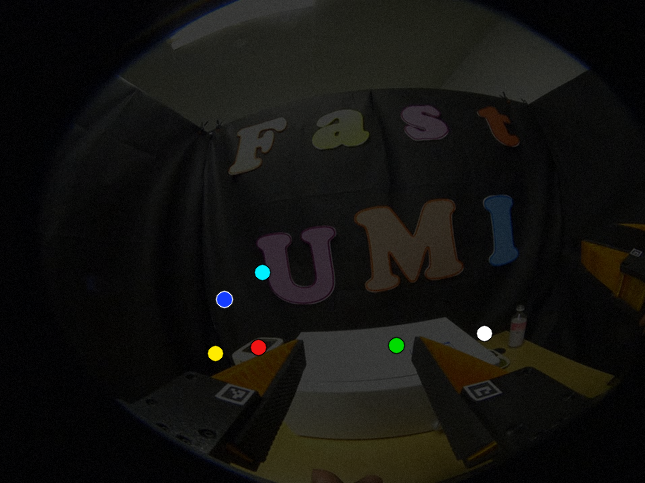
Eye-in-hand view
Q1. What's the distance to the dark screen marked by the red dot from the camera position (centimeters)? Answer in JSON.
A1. {"value_cm": 58.4}

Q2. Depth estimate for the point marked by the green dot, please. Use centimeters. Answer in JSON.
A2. {"value_cm": 36.7}

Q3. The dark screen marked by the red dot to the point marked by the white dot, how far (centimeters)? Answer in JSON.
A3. {"value_cm": 79.5}

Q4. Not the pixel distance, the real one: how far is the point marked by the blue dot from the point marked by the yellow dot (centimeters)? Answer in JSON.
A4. {"value_cm": 29.7}

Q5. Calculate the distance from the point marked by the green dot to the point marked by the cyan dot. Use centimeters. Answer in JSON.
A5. {"value_cm": 54.8}

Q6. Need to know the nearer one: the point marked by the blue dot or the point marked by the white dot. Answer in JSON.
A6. {"value": "point marked by the white dot"}

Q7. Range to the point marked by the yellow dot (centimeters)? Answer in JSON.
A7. {"value_cm": 72.8}

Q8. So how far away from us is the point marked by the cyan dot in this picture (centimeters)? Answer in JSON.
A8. {"value_cm": 75.9}

